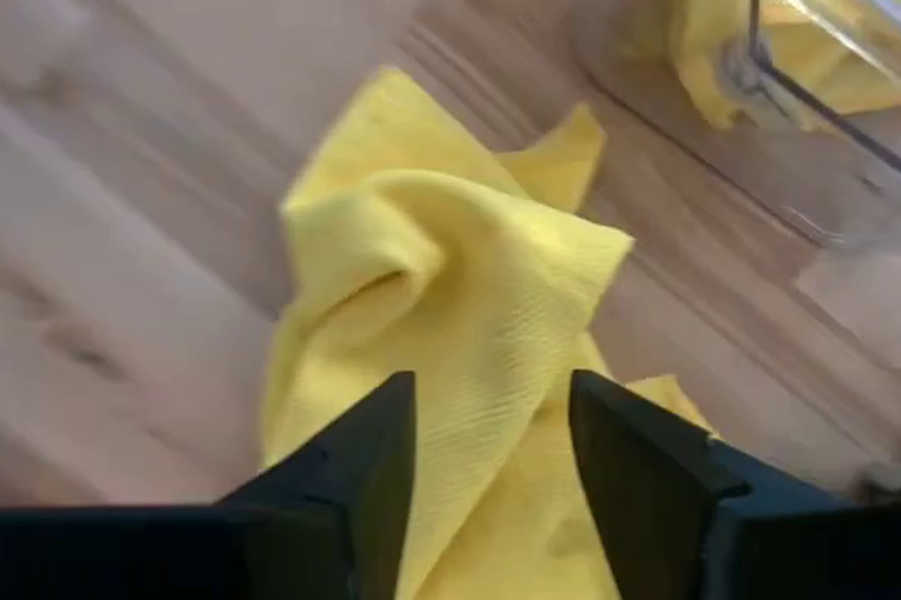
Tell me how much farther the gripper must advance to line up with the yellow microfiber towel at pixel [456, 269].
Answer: Approx. 0.047 m
